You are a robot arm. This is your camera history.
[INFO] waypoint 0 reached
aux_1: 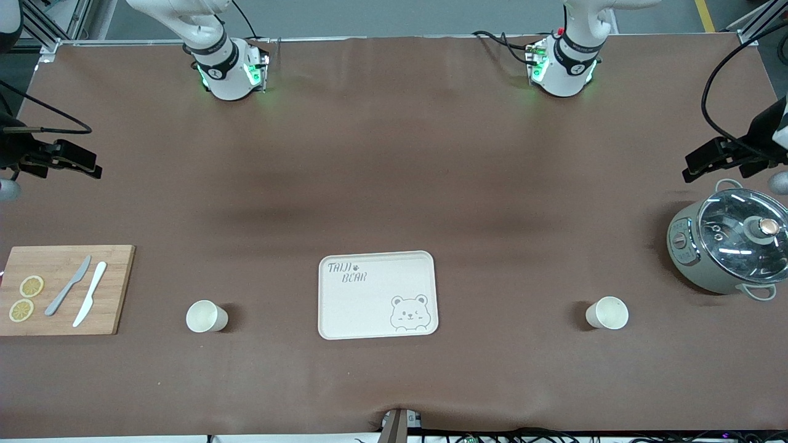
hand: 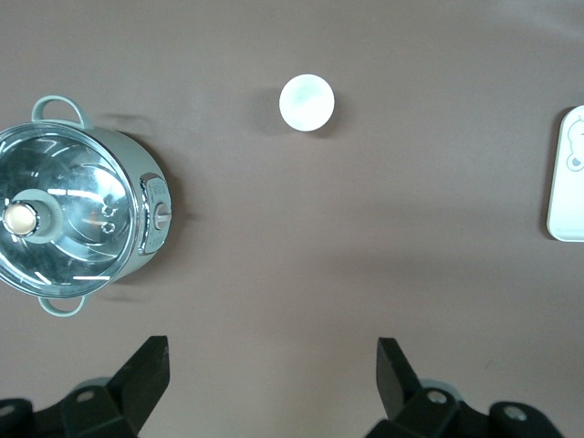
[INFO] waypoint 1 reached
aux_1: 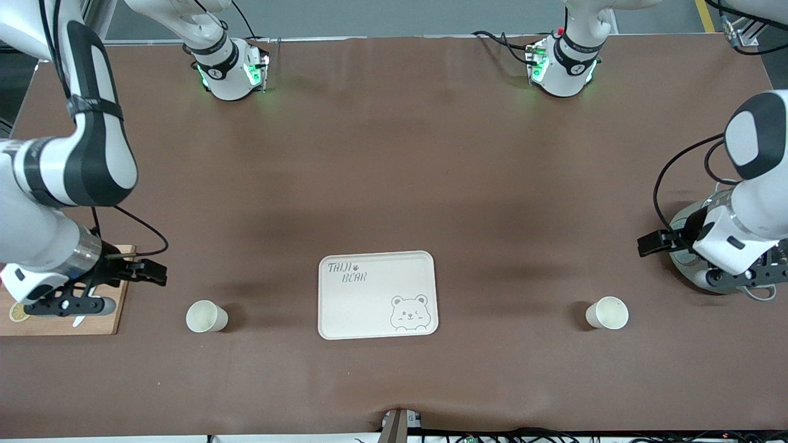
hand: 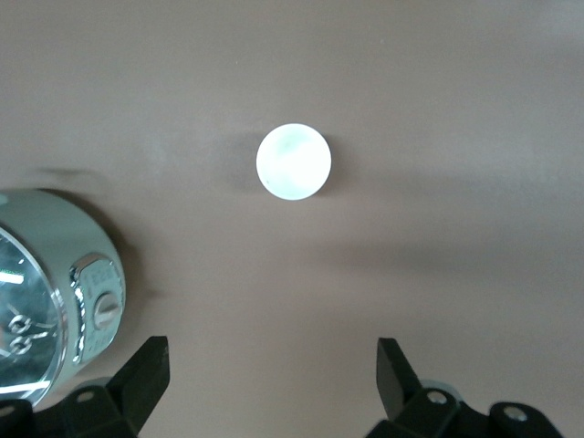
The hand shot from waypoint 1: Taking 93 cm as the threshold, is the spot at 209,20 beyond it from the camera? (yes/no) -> No.
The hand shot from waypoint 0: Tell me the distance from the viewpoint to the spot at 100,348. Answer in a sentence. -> The z-distance from the camera to the spot at 100,348 is 65.0 cm.
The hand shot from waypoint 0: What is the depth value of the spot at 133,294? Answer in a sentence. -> By my estimate, the spot at 133,294 is 63.2 cm from the camera.
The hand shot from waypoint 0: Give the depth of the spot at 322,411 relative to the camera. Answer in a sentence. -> The spot at 322,411 has a depth from the camera of 65.9 cm.
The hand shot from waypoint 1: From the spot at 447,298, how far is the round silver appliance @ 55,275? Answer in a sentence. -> Going straight from the spot at 447,298 to the round silver appliance @ 55,275 covers 45.9 cm.
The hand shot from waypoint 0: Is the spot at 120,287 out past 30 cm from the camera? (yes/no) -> Yes.
